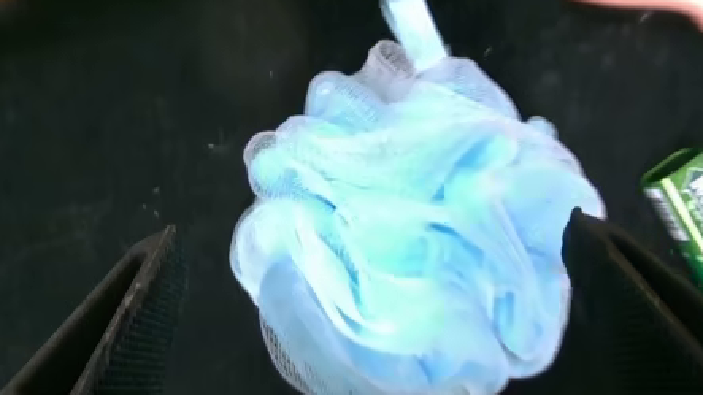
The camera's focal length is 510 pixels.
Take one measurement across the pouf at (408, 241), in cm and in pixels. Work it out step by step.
Actual size ≈ 13.0 cm
Endpoints: (292, 117), (534, 376)
Apparent size = sqrt((534 - 292)^2 + (376 - 117)^2) = 354 px
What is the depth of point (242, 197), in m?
0.25
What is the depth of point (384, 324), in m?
0.16
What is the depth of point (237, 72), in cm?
23.8
